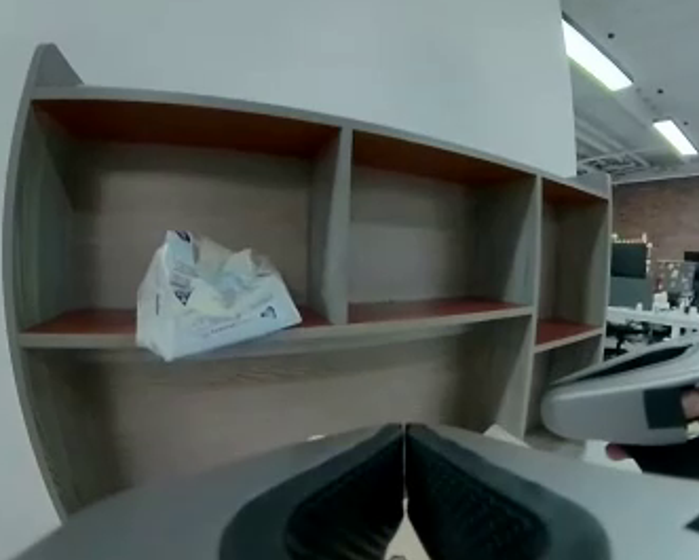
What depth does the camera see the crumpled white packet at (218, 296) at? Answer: 26.8 centimetres
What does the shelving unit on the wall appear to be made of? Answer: It seems to be made of wood or a wood-look board.
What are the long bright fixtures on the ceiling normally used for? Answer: They are used to light the room.
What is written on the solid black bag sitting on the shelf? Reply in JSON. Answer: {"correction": "The bag on the shelf is not solid black; it is mostly white with some dark printing.", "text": "not readable"}
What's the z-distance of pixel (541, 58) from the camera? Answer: 56.8 centimetres
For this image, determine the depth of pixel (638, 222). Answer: 341.4 centimetres
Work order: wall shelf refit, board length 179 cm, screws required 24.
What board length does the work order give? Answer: 179 cm
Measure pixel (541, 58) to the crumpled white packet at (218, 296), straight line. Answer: 83.2 centimetres
